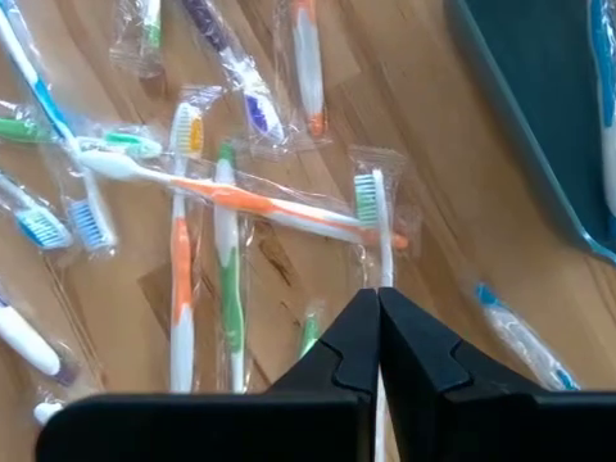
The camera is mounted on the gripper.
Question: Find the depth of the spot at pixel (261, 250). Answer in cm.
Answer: 23.9 centimetres

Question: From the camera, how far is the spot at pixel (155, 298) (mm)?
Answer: 247 millimetres

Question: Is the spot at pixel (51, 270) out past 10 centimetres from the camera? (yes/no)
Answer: yes

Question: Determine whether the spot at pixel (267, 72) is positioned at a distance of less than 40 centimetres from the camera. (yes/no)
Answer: yes

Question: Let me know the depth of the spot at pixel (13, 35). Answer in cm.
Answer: 26.1 centimetres

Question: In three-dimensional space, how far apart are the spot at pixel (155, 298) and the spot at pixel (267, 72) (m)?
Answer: 0.144 metres

